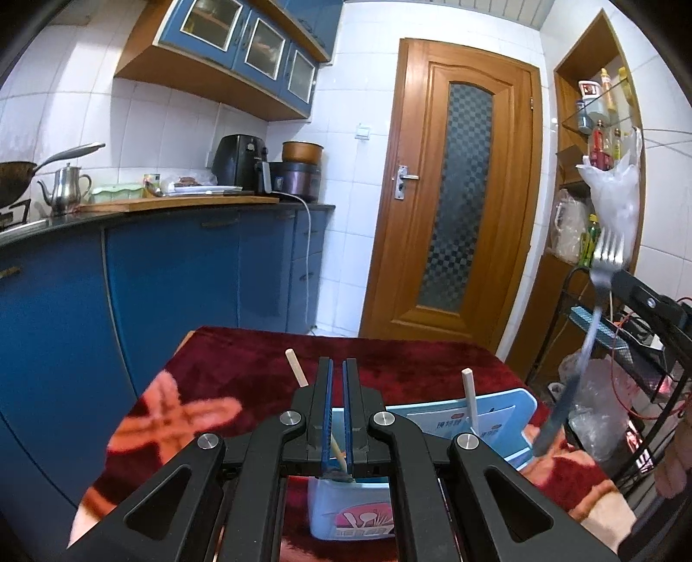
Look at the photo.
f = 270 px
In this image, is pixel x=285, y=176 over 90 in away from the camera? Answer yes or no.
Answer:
no
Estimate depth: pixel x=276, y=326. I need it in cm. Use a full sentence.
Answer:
Pixel x=276, y=326 lies at roughly 121.4 cm from the camera.
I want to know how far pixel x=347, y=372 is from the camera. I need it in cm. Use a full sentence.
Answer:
The depth of pixel x=347, y=372 is 10.7 cm.
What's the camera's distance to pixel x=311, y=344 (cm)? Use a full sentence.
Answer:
In this image, the depth of pixel x=311, y=344 is roughly 42.1 cm.
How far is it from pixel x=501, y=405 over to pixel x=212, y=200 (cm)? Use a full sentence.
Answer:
From pixel x=501, y=405 to pixel x=212, y=200 it is 71.4 cm.
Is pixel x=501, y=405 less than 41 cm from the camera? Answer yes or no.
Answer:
yes
